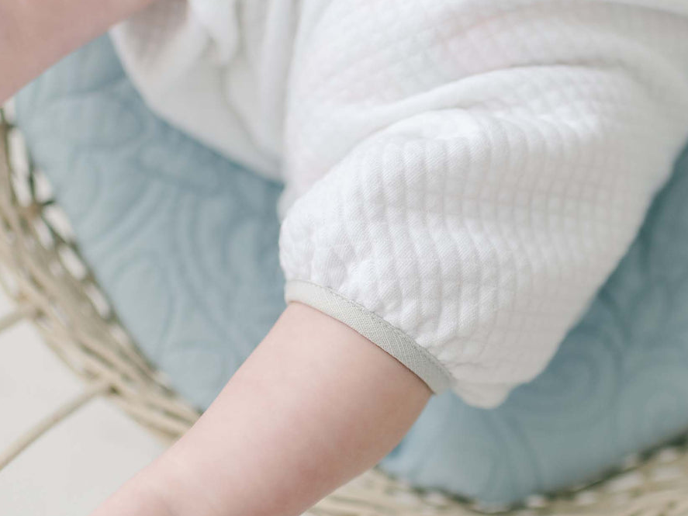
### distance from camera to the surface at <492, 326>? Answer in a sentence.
The surface at <492, 326> sits 52.4 cm from the camera.

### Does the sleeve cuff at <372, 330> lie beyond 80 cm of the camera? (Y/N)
N

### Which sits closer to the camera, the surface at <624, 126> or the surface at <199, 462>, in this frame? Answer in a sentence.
Between the surface at <199, 462> and the surface at <624, 126>, the nearer to the camera turns out to be the surface at <199, 462>.

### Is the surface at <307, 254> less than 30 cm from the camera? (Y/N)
N

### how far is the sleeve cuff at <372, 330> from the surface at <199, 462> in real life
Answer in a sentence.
The distance of the surface at <199, 462> from the sleeve cuff at <372, 330> is about 7.9 cm.

